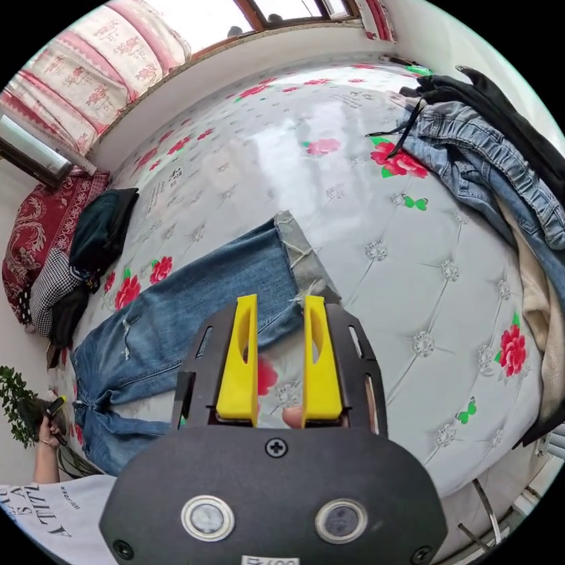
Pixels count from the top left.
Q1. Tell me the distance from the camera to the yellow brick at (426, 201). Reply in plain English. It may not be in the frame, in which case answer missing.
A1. missing

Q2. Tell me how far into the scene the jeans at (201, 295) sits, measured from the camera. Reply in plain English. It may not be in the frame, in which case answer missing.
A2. The z-distance from the camera to the jeans at (201, 295) is 44.4 cm.

